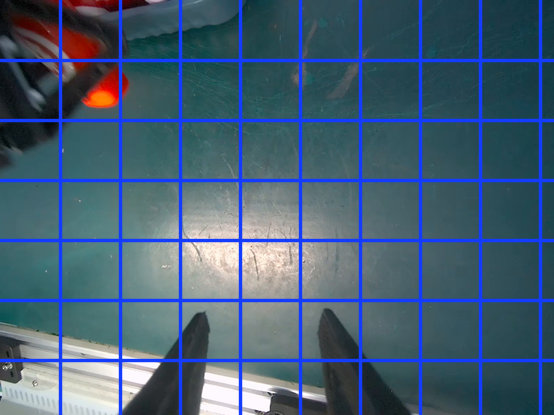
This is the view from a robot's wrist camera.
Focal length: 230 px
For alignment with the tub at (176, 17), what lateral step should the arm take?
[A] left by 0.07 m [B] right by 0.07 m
[A] left by 0.07 m
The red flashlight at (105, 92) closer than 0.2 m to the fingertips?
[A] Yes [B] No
[A] Yes
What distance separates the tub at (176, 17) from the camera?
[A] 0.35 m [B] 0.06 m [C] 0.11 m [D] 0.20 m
[D] 0.20 m
